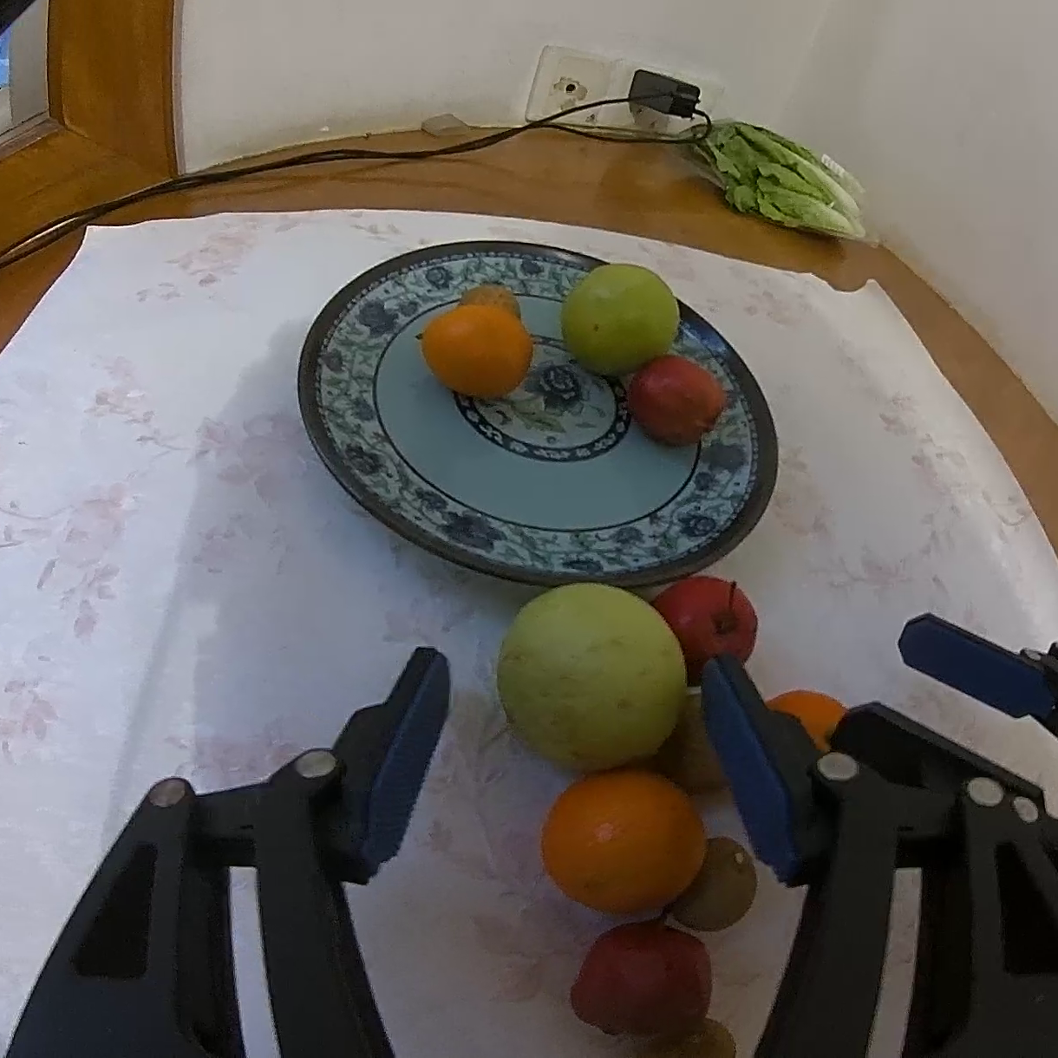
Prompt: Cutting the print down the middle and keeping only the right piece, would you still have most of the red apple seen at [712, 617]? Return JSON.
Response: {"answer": "yes"}

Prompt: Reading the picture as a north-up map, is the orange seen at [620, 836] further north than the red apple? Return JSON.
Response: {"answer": "no"}

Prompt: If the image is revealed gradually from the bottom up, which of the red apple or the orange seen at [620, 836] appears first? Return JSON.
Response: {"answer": "the orange"}

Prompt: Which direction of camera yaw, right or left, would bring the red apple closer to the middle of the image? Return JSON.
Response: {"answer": "right"}

